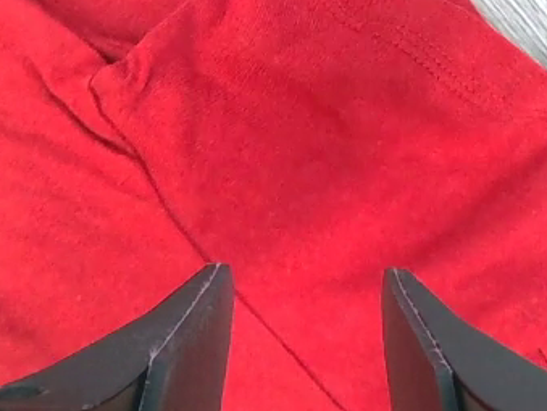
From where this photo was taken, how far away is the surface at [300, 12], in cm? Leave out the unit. 23.9
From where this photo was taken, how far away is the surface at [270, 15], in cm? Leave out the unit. 23.8
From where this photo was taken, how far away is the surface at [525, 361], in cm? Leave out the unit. 8.6
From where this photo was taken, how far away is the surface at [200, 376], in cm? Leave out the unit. 11.1
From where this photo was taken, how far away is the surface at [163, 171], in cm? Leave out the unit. 24.2
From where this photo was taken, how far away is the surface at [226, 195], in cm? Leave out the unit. 24.6
